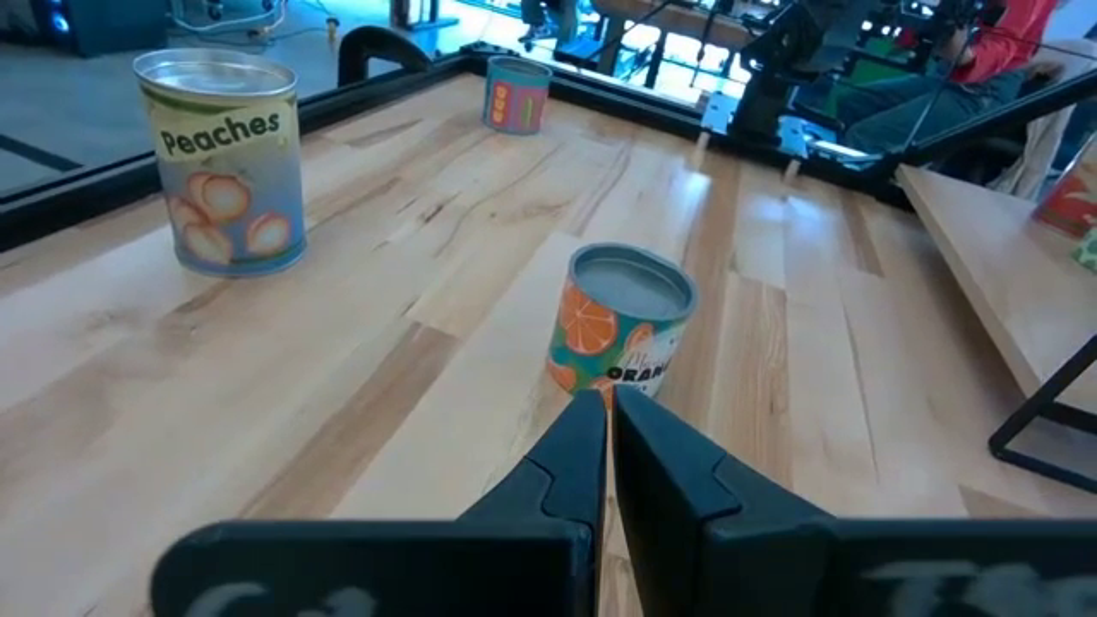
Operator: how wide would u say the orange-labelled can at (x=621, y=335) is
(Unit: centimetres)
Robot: 5.9cm
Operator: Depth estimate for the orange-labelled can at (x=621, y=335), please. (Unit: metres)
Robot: 0.251m
